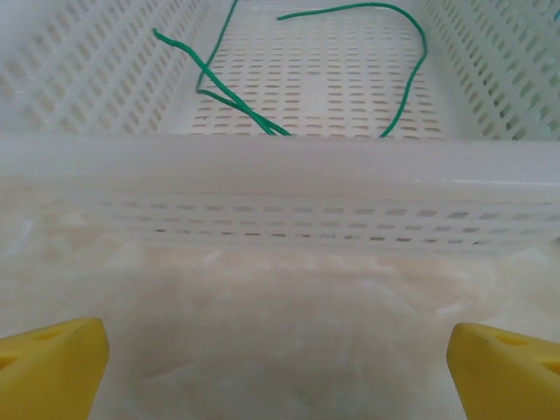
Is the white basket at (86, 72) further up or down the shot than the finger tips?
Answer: up
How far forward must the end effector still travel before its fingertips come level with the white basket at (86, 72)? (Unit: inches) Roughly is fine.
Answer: around 4 in
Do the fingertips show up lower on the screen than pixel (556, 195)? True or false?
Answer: true
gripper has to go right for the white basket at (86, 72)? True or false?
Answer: false
